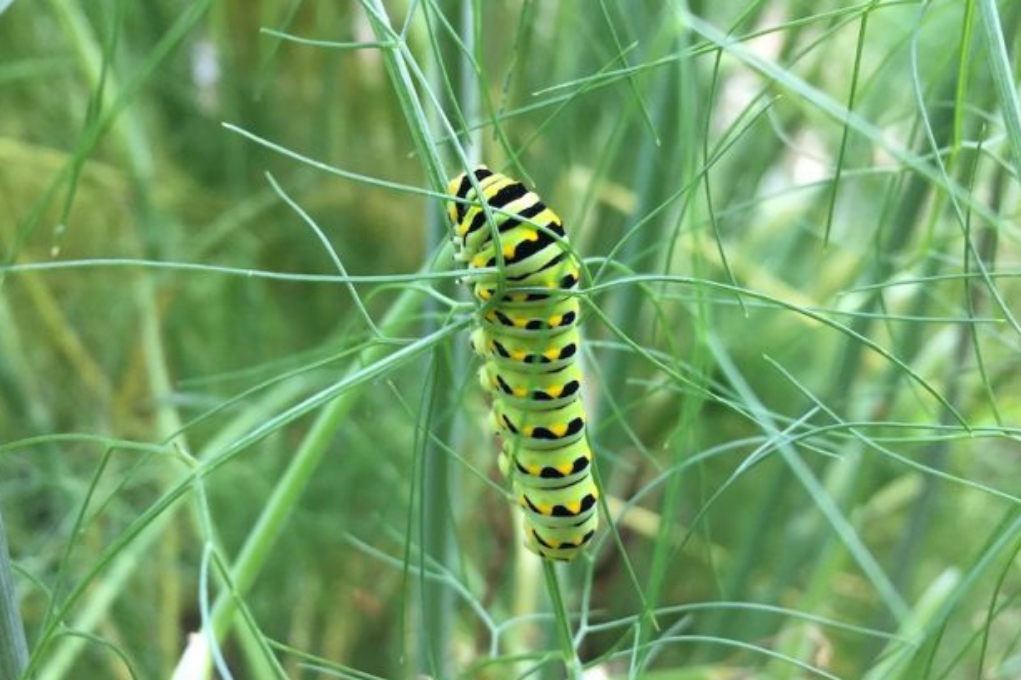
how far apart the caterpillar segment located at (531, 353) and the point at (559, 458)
0.6 inches

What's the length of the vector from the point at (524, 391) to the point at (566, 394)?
0.2 inches

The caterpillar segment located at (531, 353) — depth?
7.9 inches

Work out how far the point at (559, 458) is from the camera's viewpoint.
8.4 inches

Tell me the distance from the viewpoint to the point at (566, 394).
8.2 inches

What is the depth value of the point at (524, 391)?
8.1 inches

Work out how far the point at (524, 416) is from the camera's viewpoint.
8.2 inches

